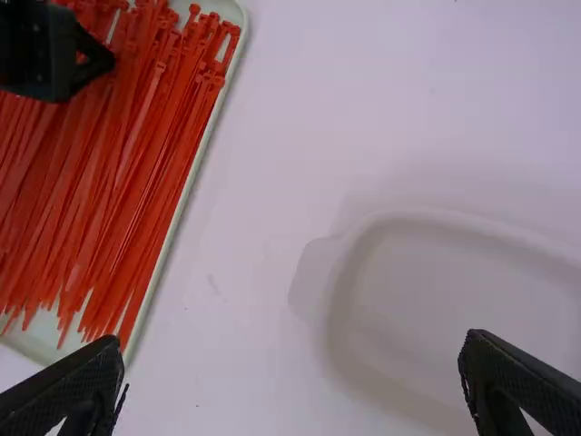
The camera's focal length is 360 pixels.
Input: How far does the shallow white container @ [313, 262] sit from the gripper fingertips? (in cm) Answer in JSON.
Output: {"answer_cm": 15.6}
